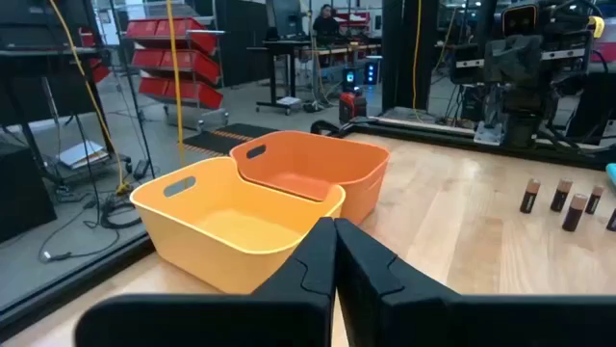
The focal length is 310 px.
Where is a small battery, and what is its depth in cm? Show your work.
Position in the image: (533, 186)
Edge pixels: (524, 213), (535, 180)
Size in pixels = √((535 − 524)² + (213 − 180)²) = 35 px
Physical size ≈ 4.8 cm
Depth = focal length × physical size / size in pixels = 310 × 4.8 / 35 = 42.5 cm
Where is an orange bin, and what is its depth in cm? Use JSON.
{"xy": [227, 226], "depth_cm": 40.1}
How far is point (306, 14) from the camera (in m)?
4.04
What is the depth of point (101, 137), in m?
2.92
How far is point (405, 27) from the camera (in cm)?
383.0
